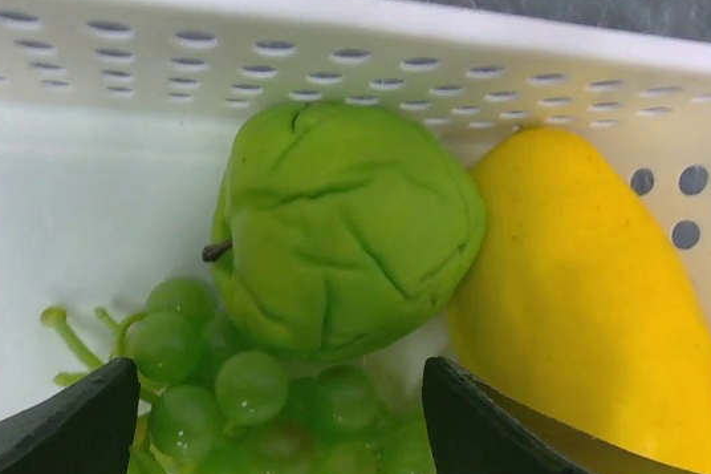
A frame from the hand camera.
Q1. Turning the image 90 degrees counterclockwise, in which half would the mango land, top or bottom? Answer in JSON.
A1. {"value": "top"}

Q2. Turning the picture 90 degrees anticlockwise into portrait, which half would hold the mango, the top or bottom? Answer in JSON.
A2. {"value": "top"}

Q3. Zoomed in at the top of this image and scrolling down, which of the mango or the grapes at pixel (305, 464) comes into view first? Answer in JSON.
A3. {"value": "the mango"}

